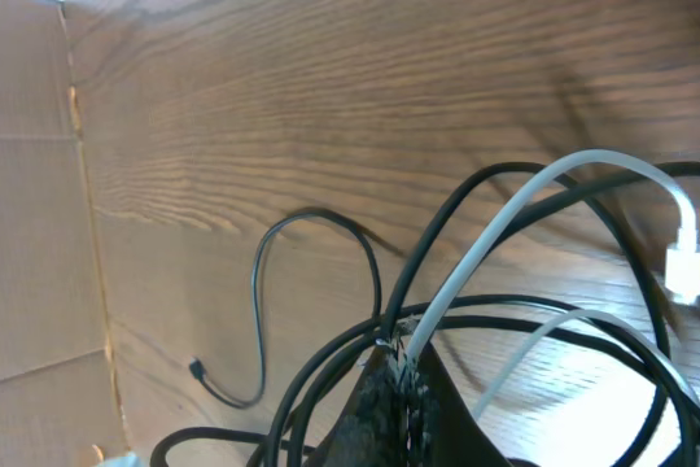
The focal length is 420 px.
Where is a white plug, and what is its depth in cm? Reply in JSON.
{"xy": [687, 254], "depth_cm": 17.0}
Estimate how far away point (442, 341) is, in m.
0.260
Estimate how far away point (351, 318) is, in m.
0.313
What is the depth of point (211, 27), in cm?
38.7
